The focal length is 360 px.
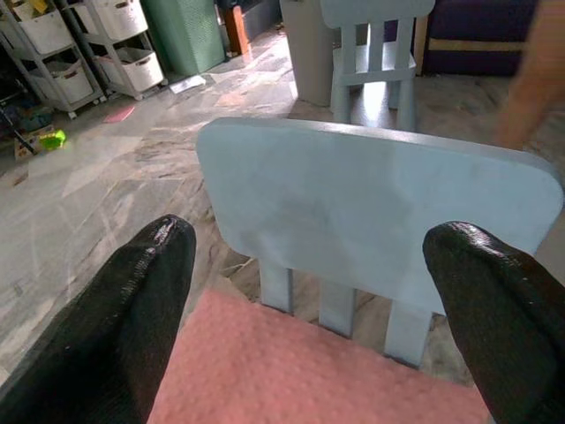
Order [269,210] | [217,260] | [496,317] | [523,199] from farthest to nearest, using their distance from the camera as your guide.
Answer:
[217,260]
[269,210]
[523,199]
[496,317]

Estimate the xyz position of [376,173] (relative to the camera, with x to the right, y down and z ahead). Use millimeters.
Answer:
(80, -32, 310)

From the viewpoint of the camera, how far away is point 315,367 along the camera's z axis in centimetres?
42.0

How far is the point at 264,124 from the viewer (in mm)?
356

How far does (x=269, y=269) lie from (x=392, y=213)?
0.674ft

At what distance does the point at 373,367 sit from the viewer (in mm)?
415

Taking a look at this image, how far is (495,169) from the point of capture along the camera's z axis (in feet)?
0.846

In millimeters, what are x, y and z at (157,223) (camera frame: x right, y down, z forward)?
(-34, 3, 97)

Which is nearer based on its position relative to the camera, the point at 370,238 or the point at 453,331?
the point at 453,331

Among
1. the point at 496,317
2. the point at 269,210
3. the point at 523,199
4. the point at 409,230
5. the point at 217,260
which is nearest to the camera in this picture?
the point at 496,317

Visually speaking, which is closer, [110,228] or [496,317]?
[496,317]

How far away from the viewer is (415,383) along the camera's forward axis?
15.72 inches

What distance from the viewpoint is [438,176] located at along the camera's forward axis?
11.12 inches

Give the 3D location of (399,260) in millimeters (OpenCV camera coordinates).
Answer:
(112, 49, 349)

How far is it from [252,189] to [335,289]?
0.155m

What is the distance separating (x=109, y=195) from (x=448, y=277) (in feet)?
4.870

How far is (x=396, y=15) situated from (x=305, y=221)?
3.108 ft

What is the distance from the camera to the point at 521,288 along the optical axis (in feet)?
0.220

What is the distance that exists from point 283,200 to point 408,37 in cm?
97.8

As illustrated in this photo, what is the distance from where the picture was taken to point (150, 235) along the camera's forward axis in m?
0.088

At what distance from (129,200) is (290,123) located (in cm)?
116.2

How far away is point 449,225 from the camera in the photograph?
3.81 inches

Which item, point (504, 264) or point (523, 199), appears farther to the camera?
point (523, 199)
